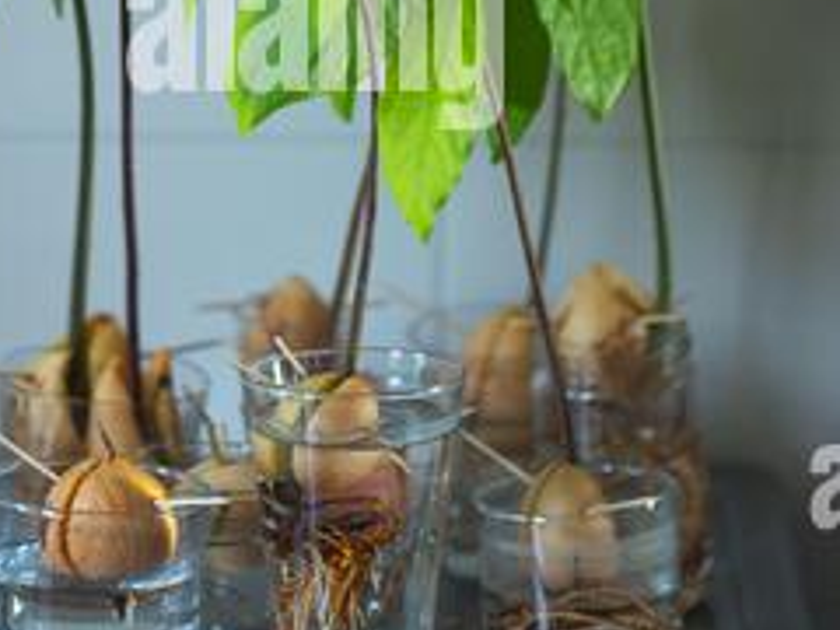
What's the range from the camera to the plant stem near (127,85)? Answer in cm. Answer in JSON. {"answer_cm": 130}
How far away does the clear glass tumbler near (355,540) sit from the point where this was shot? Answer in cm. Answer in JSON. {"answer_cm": 122}
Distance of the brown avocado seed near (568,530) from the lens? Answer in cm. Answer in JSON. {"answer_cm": 124}
